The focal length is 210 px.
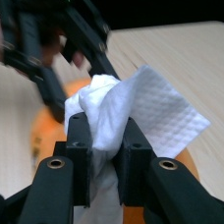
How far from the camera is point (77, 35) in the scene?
0.601 ft

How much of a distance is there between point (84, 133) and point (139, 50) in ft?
1.38

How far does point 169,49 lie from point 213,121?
22.1 cm

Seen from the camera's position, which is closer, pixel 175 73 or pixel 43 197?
pixel 43 197

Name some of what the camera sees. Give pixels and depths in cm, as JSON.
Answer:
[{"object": "crumpled white wipe", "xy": [126, 108], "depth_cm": 8.5}]

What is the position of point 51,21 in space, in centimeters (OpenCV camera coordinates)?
(-5.3, -7.9, 18.0)

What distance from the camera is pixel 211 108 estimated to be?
1.138 ft

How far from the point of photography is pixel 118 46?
479 mm

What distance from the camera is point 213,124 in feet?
1.05

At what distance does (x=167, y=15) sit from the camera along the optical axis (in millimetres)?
903

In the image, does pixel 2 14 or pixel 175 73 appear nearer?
pixel 2 14

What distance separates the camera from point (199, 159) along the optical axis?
270 mm

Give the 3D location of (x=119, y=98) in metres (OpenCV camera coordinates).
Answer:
(0.002, -0.005, 0.085)

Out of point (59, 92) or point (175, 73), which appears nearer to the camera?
point (59, 92)

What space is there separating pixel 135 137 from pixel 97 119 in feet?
0.06

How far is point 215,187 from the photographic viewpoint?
9.65 inches

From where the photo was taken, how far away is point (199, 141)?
0.29 meters

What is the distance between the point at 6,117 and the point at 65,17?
17.2cm
